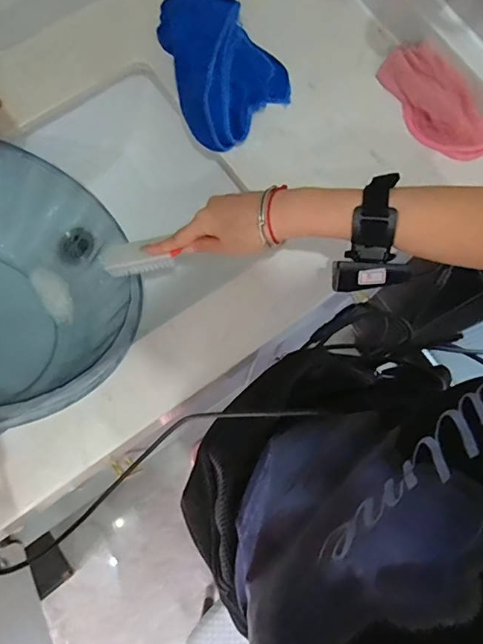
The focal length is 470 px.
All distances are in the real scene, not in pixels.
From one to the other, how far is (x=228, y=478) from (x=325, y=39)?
540 mm

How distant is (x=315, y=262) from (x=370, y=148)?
0.159m

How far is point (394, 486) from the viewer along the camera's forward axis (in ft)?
0.764

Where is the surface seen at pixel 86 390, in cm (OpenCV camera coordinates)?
(-15.0, 6.6, 44.9)

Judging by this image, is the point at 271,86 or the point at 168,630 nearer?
the point at 271,86

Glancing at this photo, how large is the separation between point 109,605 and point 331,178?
1.212 metres

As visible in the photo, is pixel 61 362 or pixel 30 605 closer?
pixel 61 362

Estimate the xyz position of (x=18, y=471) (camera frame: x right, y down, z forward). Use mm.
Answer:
(-230, 154, 473)

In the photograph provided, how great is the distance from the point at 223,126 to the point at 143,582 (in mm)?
1199

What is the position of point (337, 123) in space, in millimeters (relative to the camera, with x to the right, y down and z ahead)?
(116, -240, 580)

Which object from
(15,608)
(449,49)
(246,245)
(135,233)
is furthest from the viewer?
(15,608)

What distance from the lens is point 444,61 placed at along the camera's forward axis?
55.7cm

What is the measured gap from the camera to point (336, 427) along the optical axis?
0.353 metres

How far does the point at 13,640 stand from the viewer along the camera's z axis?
840 millimetres

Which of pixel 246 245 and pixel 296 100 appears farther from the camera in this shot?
pixel 296 100

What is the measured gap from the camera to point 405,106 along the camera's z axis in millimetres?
583

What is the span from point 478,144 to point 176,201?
0.401 metres

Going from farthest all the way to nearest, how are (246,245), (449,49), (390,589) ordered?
(449,49)
(246,245)
(390,589)

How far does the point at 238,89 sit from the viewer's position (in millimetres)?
542

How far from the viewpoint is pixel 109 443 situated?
1.598 ft

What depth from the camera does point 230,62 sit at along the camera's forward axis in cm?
53.6

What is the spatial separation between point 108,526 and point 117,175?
3.269 ft

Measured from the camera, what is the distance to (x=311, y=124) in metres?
0.583
